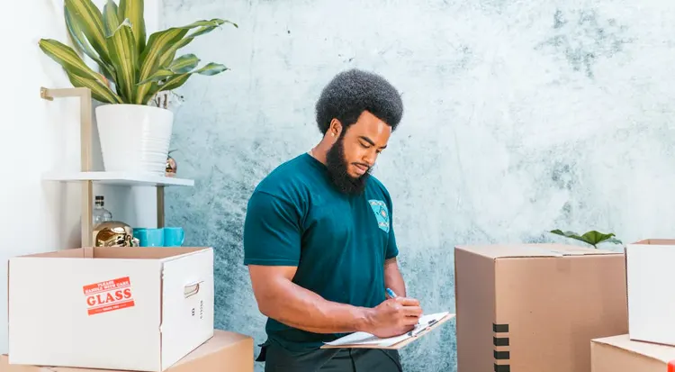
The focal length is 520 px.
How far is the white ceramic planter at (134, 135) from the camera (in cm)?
158.6
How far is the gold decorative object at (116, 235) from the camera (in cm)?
154.9
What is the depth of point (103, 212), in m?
1.621
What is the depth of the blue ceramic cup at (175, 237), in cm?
180.4
